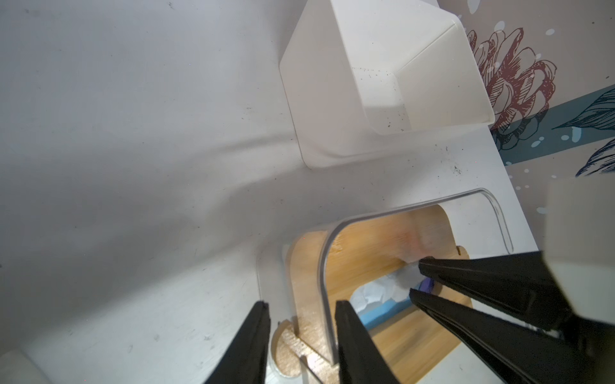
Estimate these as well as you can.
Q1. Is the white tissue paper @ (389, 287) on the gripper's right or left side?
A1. Right

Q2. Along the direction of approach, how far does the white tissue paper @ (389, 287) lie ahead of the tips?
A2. 4.9 centimeters

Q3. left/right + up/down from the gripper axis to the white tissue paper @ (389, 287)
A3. Right 6.4 centimeters; down 4.6 centimeters

